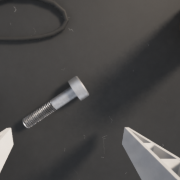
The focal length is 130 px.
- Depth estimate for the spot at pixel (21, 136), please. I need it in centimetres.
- approximately 11.4 centimetres
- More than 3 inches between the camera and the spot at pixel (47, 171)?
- yes
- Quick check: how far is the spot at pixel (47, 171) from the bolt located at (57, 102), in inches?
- approximately 3.4 inches
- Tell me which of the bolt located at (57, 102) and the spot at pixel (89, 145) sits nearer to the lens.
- the bolt located at (57, 102)
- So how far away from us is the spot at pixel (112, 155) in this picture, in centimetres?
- approximately 14.4 centimetres
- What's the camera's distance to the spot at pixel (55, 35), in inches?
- approximately 3.9 inches
